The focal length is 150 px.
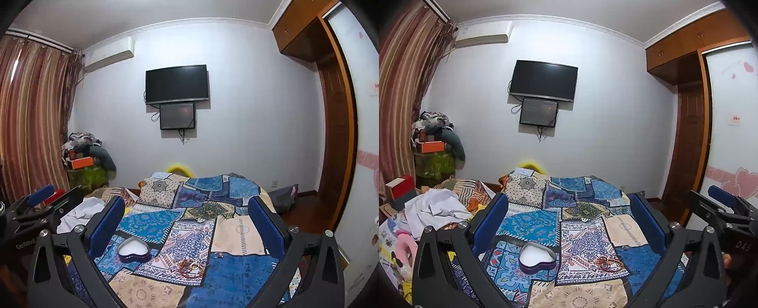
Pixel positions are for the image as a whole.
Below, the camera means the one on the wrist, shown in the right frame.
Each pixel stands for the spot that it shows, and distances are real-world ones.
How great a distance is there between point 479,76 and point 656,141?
260.4cm

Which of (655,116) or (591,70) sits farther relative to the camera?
(655,116)

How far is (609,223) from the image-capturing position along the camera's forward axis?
1.688 feet

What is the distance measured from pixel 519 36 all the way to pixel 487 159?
5.386 feet

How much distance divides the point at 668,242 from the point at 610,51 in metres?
2.17

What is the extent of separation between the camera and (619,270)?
247mm

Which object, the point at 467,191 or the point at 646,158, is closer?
the point at 467,191

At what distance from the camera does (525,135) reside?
1598mm

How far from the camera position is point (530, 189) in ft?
2.56

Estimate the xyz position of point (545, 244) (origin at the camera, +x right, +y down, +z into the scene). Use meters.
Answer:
(-0.072, 0.289, 0.387)

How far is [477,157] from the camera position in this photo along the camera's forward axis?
152.5cm

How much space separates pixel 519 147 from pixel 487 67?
1.11 meters

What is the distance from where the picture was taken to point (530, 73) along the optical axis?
1427 millimetres

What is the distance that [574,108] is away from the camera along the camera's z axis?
1640 mm

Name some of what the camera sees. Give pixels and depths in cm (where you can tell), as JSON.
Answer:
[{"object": "patchwork bedspread", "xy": [530, 222], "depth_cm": 48.2}, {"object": "wardrobe", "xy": [729, 118]}, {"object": "purple heart-shaped box", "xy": [536, 258], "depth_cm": 30.2}, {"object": "TV", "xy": [543, 80], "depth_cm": 146.6}]

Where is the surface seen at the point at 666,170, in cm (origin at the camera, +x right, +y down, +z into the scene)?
(161.5, 29.0, 202.5)

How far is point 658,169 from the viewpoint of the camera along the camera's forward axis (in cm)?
200.7
